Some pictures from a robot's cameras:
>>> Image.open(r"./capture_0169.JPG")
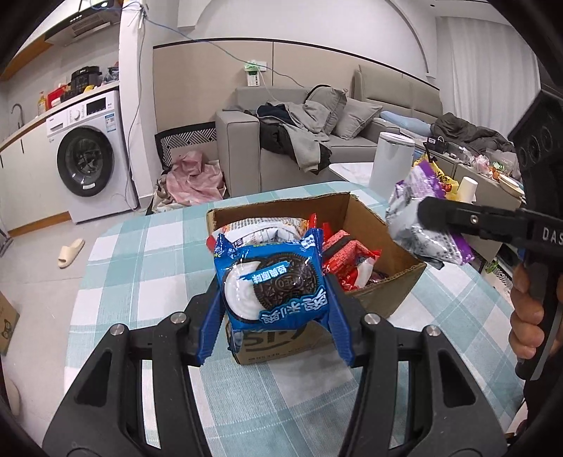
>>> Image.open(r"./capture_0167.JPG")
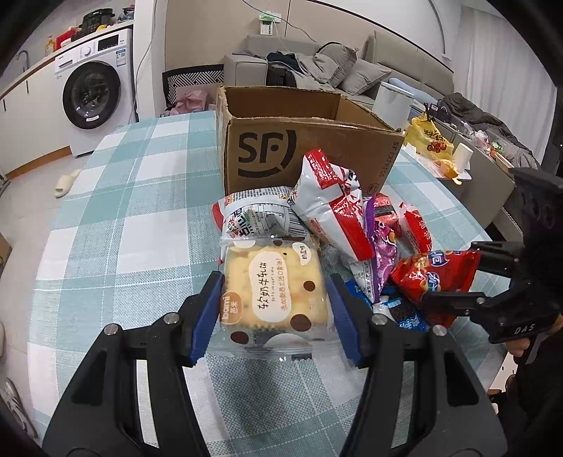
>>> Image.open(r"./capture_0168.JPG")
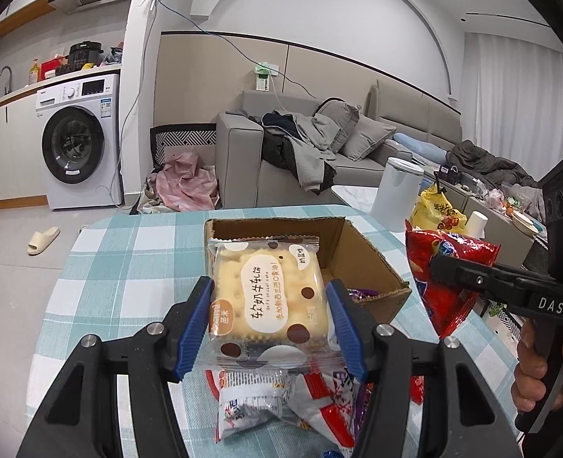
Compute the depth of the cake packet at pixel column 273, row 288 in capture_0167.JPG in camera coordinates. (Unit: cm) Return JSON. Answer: {"result_cm": 10.9}
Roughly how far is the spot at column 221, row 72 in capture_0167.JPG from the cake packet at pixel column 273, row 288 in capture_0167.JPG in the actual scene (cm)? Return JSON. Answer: {"result_cm": 195.3}
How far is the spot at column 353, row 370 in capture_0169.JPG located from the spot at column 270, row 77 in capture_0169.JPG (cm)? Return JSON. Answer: {"result_cm": 197.9}
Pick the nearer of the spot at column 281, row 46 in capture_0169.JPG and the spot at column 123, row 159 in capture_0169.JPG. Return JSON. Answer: {"result": "spot at column 123, row 159 in capture_0169.JPG"}
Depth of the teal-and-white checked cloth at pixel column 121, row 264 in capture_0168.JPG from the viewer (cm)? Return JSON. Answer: {"result_cm": 33.7}
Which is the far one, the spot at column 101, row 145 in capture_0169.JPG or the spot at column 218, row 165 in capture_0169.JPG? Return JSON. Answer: {"result": "spot at column 218, row 165 in capture_0169.JPG"}
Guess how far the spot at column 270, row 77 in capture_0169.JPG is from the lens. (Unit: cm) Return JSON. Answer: {"result_cm": 157.5}
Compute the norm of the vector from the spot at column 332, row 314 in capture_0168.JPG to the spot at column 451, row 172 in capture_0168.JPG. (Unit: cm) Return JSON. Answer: {"result_cm": 143.2}
